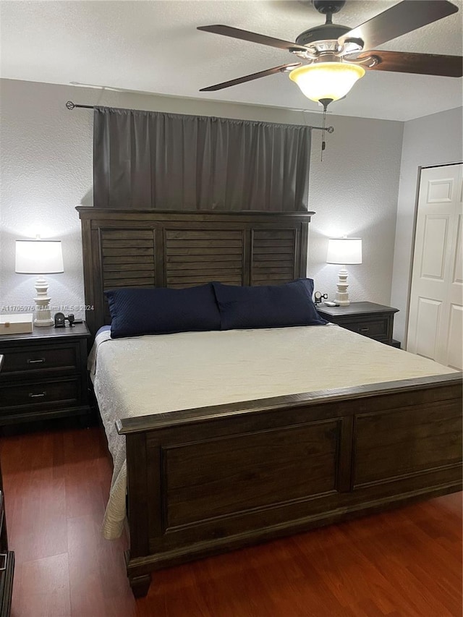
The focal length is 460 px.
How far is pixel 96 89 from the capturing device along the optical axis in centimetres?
339

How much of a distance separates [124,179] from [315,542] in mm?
2822

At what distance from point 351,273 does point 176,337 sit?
2.13 meters

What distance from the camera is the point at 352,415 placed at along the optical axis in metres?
2.10

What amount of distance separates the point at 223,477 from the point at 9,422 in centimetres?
187

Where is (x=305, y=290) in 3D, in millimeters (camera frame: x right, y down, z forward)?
(614, -150, 3770)

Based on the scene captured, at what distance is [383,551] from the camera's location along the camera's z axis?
2.07 metres

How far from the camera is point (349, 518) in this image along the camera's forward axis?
216cm

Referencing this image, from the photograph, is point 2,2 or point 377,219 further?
point 377,219

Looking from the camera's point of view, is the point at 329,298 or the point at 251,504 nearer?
the point at 251,504

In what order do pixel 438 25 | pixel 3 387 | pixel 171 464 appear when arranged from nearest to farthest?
pixel 171 464 < pixel 438 25 < pixel 3 387

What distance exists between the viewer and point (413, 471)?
7.45 ft

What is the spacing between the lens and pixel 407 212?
4.49m

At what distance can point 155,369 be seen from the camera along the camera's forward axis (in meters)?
2.47

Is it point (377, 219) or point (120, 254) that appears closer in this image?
point (120, 254)

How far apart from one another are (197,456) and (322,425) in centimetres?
59

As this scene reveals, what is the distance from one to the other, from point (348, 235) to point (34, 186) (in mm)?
2790

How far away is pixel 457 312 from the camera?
4.06m

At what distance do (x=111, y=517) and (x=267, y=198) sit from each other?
9.58 ft

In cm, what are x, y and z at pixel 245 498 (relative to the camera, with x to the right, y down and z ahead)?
(6, 81, 196)

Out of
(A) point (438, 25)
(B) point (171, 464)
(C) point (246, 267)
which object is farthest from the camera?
(C) point (246, 267)

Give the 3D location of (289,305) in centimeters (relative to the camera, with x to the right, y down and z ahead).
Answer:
(45, -2, 357)

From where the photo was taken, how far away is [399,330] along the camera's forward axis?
4695 mm
